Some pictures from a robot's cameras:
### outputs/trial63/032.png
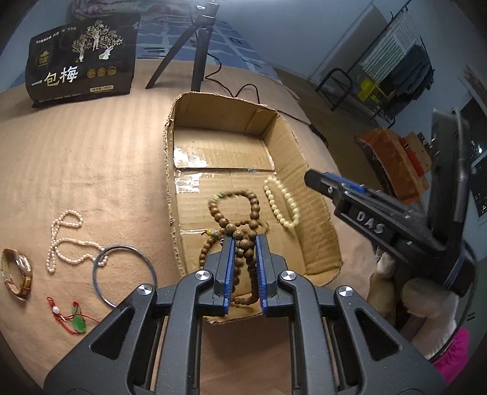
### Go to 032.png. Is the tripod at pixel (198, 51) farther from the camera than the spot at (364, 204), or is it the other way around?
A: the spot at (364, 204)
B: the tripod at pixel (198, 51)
B

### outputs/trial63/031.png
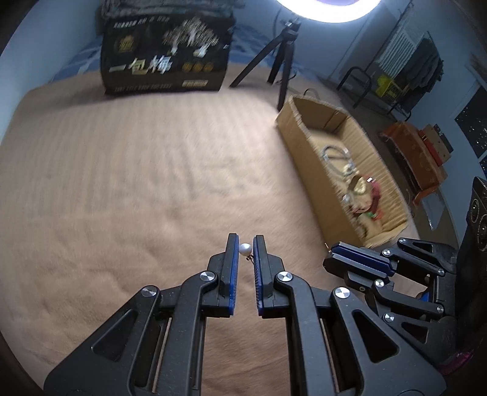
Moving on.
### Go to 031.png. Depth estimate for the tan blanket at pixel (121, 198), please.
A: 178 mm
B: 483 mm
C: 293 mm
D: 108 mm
A

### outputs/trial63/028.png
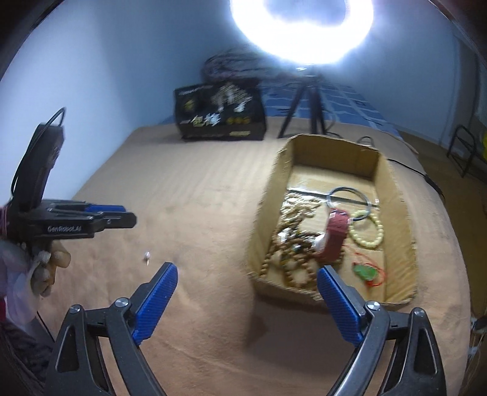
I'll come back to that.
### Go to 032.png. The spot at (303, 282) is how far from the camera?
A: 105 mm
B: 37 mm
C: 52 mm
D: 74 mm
D

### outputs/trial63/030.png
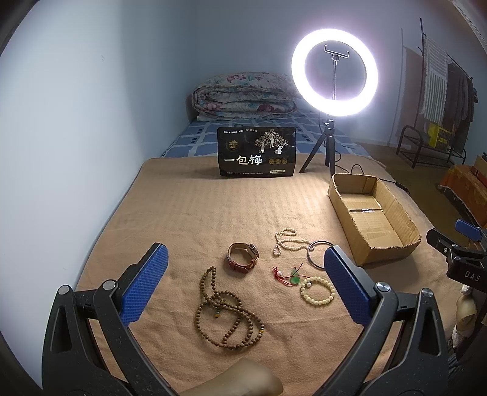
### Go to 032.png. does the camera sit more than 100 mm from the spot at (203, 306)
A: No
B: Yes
A

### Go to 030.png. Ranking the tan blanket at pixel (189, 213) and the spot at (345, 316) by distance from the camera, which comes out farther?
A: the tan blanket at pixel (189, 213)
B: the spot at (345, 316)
A

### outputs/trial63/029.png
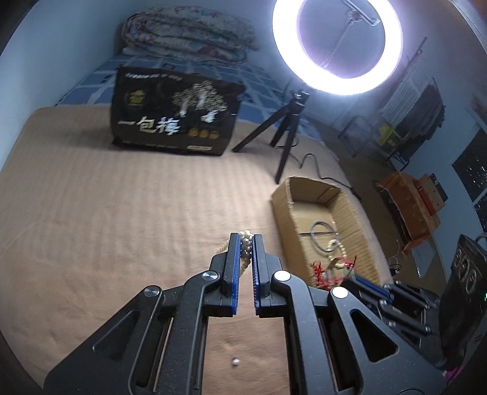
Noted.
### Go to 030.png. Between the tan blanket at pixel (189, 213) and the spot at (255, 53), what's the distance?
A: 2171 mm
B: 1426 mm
B

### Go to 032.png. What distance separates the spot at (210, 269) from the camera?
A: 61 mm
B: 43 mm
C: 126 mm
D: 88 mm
D

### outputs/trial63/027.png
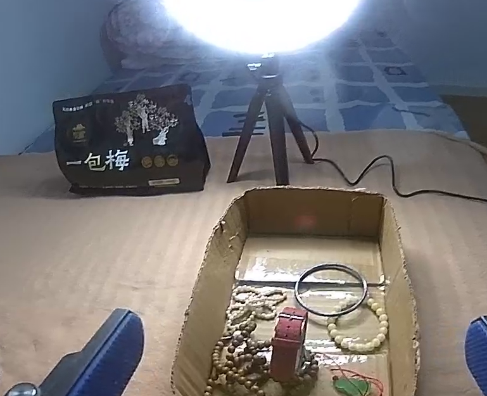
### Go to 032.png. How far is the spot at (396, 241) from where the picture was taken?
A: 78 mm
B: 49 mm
A

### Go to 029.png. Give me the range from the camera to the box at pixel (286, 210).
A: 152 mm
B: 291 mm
B

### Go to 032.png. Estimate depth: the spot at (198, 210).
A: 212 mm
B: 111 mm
A

